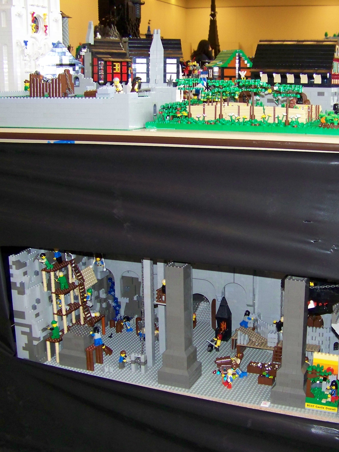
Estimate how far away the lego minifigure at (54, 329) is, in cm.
142.4
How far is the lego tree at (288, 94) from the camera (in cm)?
114.8
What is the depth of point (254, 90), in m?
1.147
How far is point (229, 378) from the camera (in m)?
1.300
